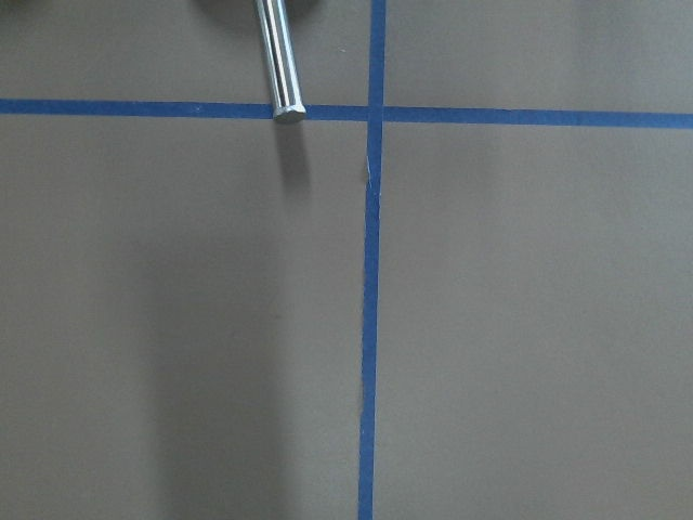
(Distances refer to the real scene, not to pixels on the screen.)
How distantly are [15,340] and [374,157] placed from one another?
10.76 inches

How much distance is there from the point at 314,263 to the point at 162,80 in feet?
0.521

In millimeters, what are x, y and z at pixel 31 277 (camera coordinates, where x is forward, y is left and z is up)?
(338, 214, -13)

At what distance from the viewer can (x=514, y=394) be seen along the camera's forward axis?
0.343 metres

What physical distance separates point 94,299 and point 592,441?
35.4 cm

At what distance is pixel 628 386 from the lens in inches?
13.51

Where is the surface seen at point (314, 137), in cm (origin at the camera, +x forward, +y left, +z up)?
(33.6, 2.2, 8.2)

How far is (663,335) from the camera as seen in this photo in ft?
1.123

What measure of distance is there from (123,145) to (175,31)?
8.3 cm

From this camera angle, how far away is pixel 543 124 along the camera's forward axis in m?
0.337

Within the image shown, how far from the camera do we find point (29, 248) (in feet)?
1.108

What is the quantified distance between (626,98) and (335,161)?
0.201 metres

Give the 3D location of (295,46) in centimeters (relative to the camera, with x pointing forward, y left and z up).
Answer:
(33.5, 3.5, 14.2)

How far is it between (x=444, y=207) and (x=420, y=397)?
5.12 inches

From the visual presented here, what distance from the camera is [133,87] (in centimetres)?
33.4

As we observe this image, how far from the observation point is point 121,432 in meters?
0.342

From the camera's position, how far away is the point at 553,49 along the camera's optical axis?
336 millimetres

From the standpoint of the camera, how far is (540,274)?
34.0cm
